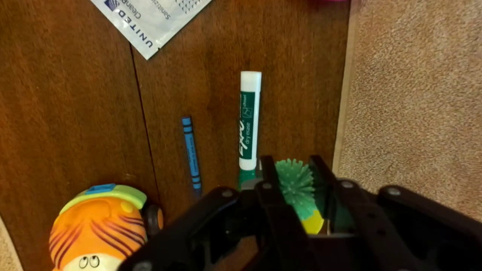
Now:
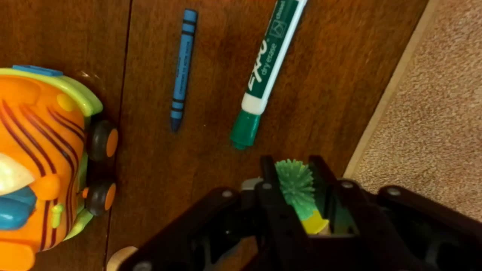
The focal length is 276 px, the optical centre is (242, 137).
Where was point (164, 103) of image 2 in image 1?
[186, 179]
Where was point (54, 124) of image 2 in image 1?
[125, 224]
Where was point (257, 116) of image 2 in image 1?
[253, 171]
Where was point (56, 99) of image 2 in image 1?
[121, 207]
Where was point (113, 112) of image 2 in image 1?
[153, 197]
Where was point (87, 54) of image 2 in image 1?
[126, 165]
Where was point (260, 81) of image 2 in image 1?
[246, 148]
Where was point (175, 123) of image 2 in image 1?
[198, 191]
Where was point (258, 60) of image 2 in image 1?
[241, 134]
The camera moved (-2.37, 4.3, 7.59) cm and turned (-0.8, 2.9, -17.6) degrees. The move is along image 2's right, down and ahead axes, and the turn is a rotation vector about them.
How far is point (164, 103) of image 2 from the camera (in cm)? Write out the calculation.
Match in image 1: (186, 179)
Lens distortion: small
Corrected for the turn = (186, 179) rotated by (0.8, -2.9, 17.6) degrees = (162, 154)
Disparity in y = 154 - 103 = 51 px
Pixels from centre = 154 - 137 = 17 px
Depth = (focal length * move down - pixels from centre * move ahead) / disparity = (276 * 4.3 - 17 * 7.59) / 51 = (1186.8 - 129.03) / 51 = 1057.77 / 51 = 20.7 cm
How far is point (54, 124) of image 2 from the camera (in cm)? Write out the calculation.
Match in image 1: (125, 224)
Lens distortion: small
Corrected for the turn = (125, 224) rotated by (0.8, -2.9, 17.6) degrees = (88, 180)
Disparity in y = 180 - 124 = 56 px
Pixels from centre = 180 - 137 = 43 px
Depth = (focal length * move down - pixels from centre * move ahead) / disparity = (276 * 4.3 - 43 * 7.59) / 56 = (1186.8 - 326.37) / 56 = 860.43 / 56 = 15.4 cm
